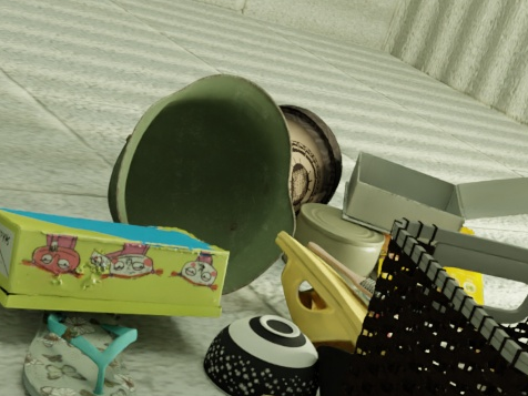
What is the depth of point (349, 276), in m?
1.162
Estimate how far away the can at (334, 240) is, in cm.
140.2
